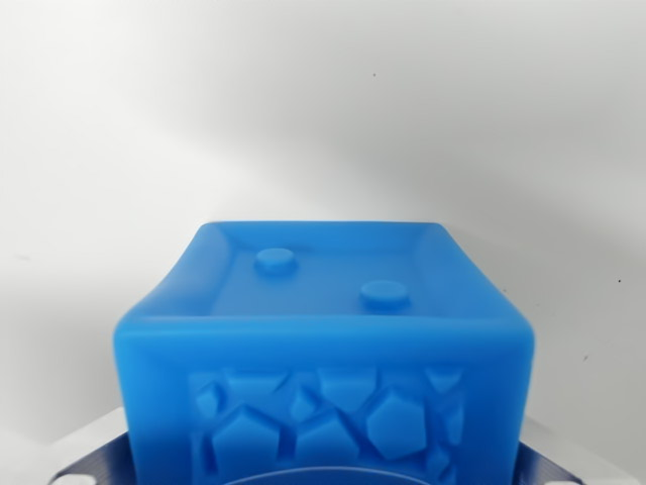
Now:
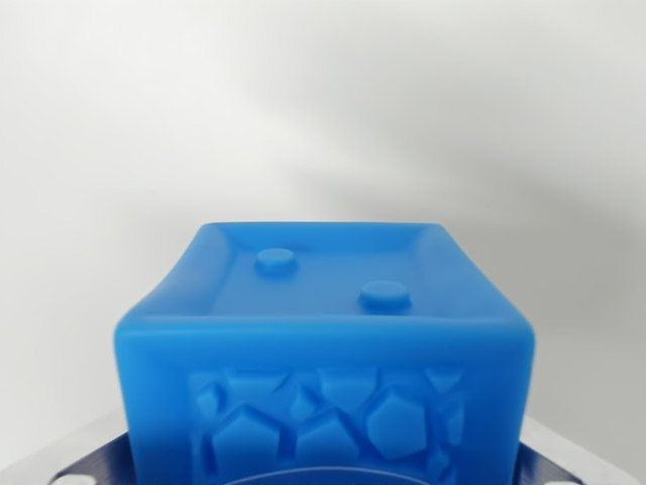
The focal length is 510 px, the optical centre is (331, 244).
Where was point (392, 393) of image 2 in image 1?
moved
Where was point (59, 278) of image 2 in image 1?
out of view
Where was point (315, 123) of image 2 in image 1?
[310, 137]
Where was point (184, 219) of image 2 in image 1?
[80, 304]
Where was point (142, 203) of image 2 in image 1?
[5, 277]
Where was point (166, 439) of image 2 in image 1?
on the gripper
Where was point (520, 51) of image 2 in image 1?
out of view
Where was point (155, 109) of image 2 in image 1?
[17, 112]
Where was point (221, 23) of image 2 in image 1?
out of view
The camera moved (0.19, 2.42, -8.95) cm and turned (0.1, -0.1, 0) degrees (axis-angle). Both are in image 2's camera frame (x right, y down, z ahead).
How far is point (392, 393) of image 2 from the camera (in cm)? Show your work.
Match in image 1: it moved, so can't triangulate
Estimated depth: about 7.2 cm
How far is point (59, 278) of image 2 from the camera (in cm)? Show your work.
Match in image 1: out of view, so can't triangulate
Estimated depth: about 21.6 cm
